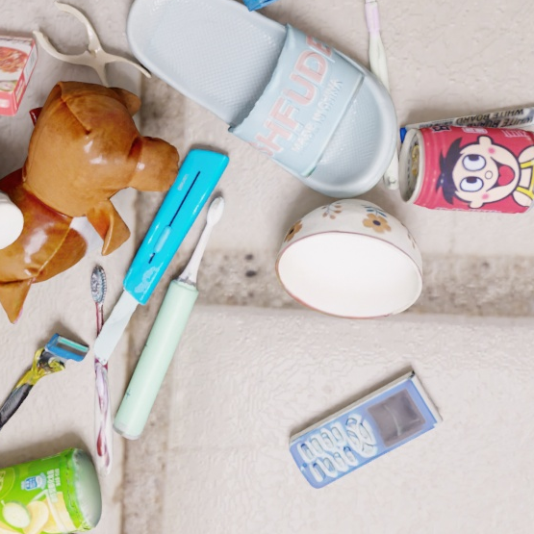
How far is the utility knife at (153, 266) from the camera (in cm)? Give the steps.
Edges: (211, 150), (101, 364)
Actual size across the view ≈ 20.4 cm
Size in pixels = √((211 − 101)² + (364 − 150)²) = 241 px
Focal length ≈ 880 px
Distance = focal length × actual size ÷ size in pixels = 880 × 20.4 ÷ 241 = 74.5 cm
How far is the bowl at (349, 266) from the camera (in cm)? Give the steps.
Edges: (276, 260), (422, 260)
Actual size across the view ≈ 11.6 cm
Size in pixels = 422 − 276 = 146 px
Distance = focal length × actual size ÷ size in pixels = 880 × 11.6 ÷ 146 = 69.9 cm
